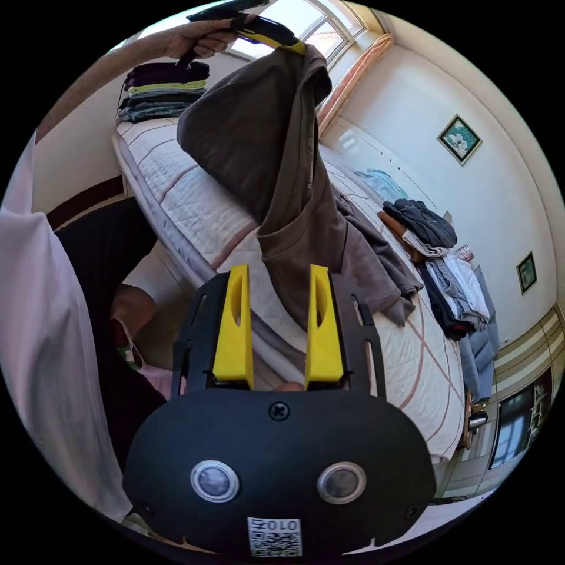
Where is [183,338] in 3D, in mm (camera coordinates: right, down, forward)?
(-49, 25, 71)

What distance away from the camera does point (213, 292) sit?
0.092 meters

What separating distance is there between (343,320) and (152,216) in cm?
38.0

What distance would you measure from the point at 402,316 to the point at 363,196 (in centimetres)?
75.9

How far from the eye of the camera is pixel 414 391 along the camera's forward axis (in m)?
0.200

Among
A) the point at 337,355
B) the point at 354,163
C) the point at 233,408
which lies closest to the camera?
the point at 233,408

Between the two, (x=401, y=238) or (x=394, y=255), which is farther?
(x=401, y=238)

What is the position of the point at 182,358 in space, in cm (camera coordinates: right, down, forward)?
(-4.6, 3.2, 6.3)

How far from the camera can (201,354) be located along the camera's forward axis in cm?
6.5

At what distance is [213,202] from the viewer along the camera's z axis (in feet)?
0.703

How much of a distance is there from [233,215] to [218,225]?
26 mm

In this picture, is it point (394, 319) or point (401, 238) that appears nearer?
point (394, 319)

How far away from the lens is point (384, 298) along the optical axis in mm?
230

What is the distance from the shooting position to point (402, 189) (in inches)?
54.91

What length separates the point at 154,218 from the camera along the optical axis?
25.1 centimetres

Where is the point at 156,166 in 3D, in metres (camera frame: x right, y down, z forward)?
(-0.268, -0.257, 0.227)

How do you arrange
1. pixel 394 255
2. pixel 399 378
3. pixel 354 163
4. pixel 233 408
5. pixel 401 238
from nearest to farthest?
pixel 233 408 → pixel 399 378 → pixel 394 255 → pixel 401 238 → pixel 354 163

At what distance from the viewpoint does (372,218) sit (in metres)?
0.548

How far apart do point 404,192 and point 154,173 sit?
2.201 meters

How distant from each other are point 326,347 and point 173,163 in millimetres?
400

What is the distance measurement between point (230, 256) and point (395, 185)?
6.626ft

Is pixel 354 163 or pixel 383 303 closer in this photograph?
pixel 383 303

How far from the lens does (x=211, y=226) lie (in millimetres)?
207
